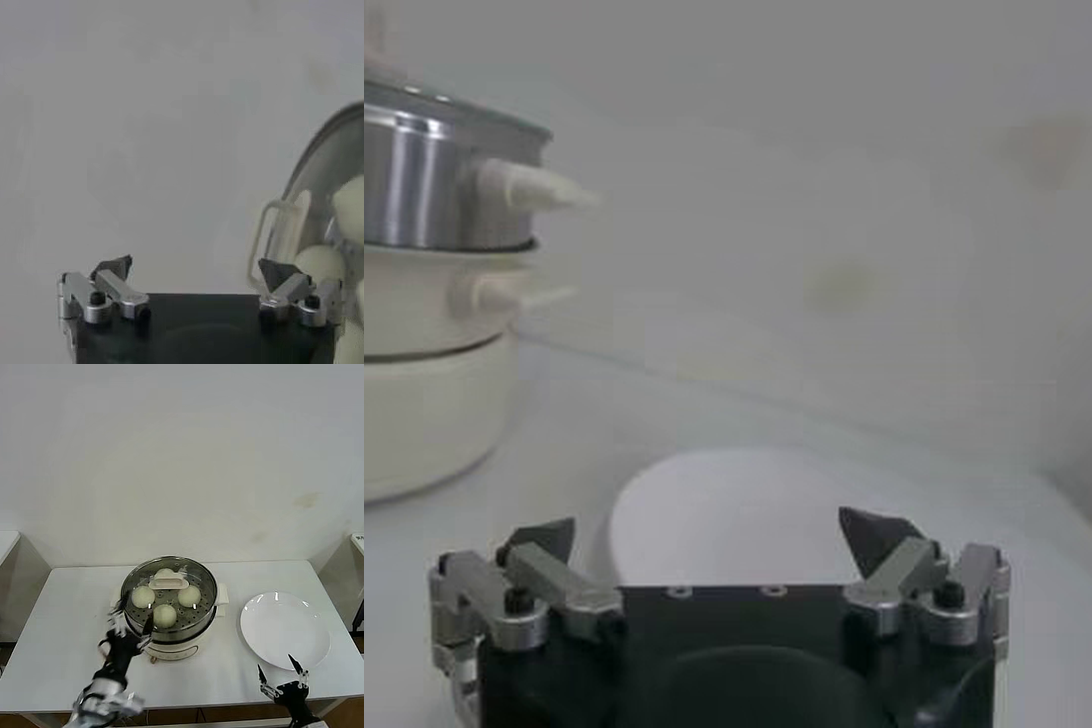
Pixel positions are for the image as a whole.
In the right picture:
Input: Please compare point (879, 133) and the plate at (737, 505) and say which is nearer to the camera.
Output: The plate at (737, 505) is closer to the camera.
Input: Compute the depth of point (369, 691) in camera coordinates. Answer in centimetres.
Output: The depth is 23.7 cm.
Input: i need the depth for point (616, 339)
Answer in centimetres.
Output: I'd say 72.7 cm.
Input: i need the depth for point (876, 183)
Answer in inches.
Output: Looks like 26.4 in.
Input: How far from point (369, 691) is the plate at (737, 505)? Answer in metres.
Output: Roughly 0.253 m.
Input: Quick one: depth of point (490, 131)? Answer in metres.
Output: That's 0.335 m.
